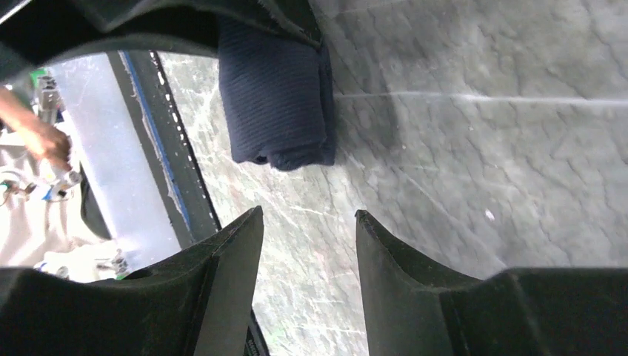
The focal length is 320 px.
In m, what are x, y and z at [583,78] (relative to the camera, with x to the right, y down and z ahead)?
(0.086, -0.032, 0.104)

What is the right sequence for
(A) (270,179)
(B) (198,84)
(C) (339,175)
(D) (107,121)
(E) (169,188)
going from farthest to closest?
(D) (107,121), (E) (169,188), (B) (198,84), (A) (270,179), (C) (339,175)

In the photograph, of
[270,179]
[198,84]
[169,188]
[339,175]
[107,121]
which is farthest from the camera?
[107,121]

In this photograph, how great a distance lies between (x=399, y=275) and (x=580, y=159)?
3.38 inches

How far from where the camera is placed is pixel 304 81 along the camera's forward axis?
13.9 centimetres

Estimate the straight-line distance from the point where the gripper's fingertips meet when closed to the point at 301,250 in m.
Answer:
0.096

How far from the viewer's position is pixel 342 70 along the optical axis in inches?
6.62

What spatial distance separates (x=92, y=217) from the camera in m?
0.839

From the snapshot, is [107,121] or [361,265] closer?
[361,265]

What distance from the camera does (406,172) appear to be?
0.159 m

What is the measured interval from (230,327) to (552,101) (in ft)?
0.428

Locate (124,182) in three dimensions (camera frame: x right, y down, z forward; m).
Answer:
(-0.314, 0.009, 0.512)

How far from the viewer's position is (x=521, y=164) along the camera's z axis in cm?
12.3

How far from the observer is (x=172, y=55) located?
0.951 ft

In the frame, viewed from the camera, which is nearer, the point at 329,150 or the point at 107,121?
the point at 329,150

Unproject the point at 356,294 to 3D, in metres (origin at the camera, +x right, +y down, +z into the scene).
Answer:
(0.024, 0.077, 0.210)

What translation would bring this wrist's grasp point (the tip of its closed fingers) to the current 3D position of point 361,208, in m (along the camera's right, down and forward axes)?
(0.030, 0.000, 0.037)

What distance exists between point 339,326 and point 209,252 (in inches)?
6.75

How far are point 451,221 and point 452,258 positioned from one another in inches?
0.77

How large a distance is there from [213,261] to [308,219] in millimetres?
138

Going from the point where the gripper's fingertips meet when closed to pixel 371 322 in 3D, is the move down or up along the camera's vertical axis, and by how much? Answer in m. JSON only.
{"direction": "down", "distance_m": 0.028}

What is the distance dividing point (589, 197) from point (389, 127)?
3.26 inches

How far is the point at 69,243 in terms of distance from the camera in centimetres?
96.2

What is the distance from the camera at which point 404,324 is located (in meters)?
0.060

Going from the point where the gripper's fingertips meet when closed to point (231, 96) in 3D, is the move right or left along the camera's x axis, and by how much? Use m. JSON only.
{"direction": "left", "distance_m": 0.034}

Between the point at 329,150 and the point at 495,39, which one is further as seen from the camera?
the point at 329,150

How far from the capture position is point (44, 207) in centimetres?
91.3
